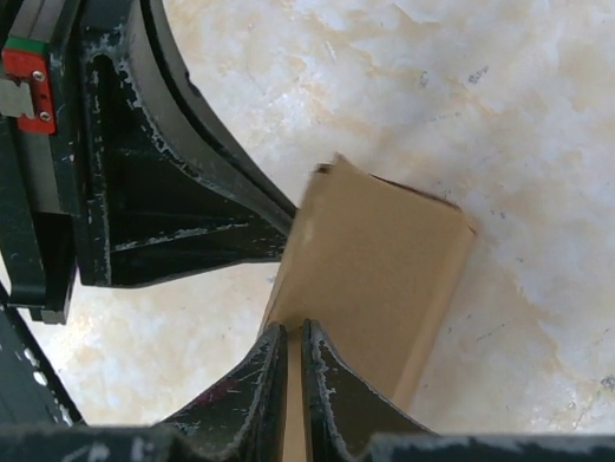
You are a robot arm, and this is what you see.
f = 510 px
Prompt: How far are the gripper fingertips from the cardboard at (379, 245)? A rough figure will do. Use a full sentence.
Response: The Euclidean distance from the gripper fingertips to the cardboard is 3 centimeters.

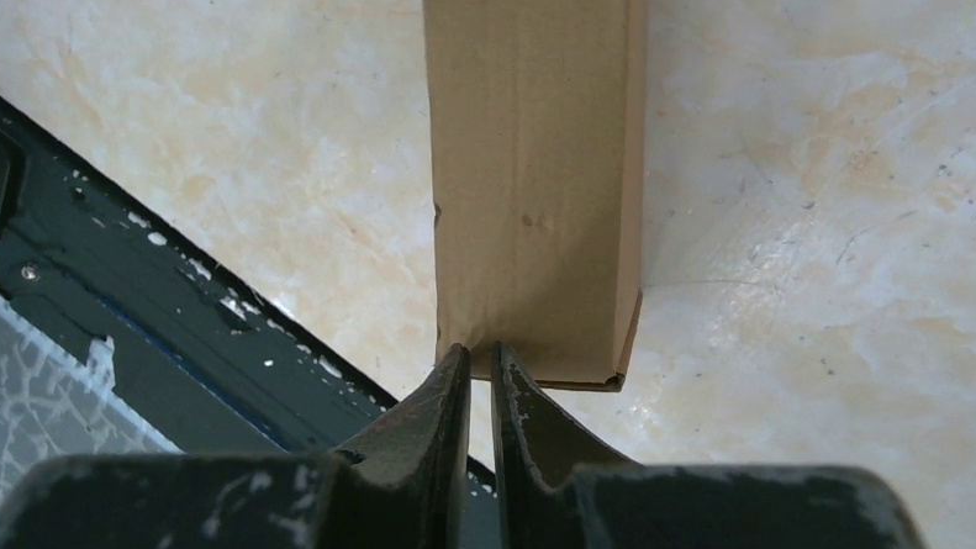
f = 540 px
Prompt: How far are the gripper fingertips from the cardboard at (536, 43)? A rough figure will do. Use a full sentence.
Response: The Euclidean distance from the gripper fingertips to the cardboard is 8 centimeters.

